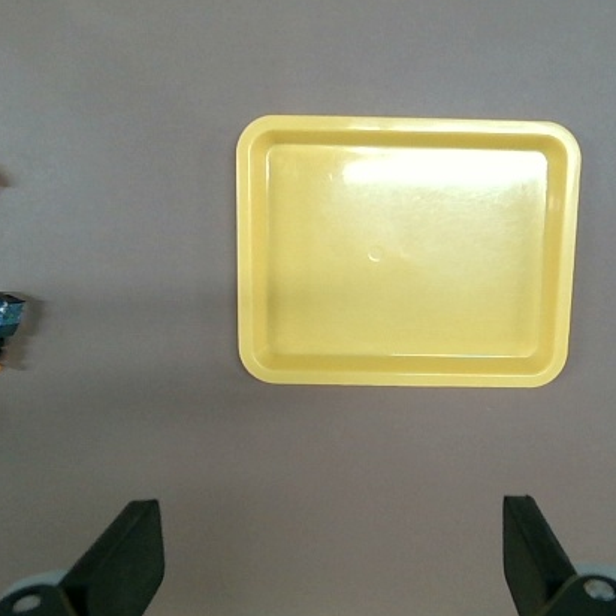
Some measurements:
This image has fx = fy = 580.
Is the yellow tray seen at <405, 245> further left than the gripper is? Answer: no
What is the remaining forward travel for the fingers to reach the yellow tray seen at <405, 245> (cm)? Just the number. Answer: 44.1
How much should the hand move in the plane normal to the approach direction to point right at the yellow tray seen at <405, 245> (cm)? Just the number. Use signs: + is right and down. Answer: [5.0, -6.2]
